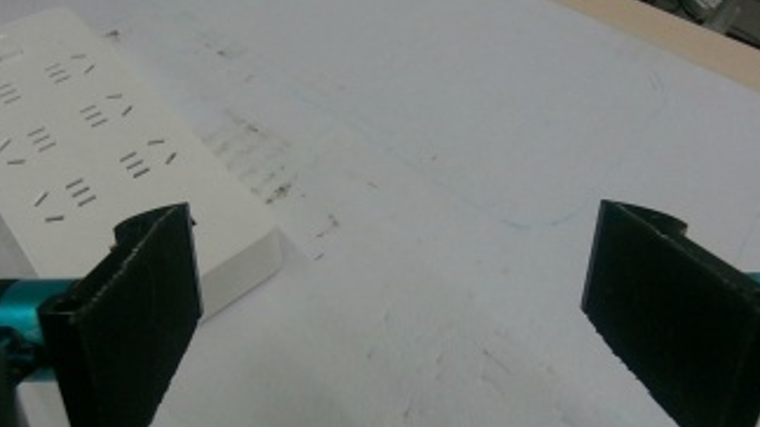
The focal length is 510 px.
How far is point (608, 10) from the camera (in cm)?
37.5
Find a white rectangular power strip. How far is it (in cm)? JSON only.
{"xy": [83, 156], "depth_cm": 22.7}
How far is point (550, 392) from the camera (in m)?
0.20
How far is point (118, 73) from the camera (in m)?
0.26
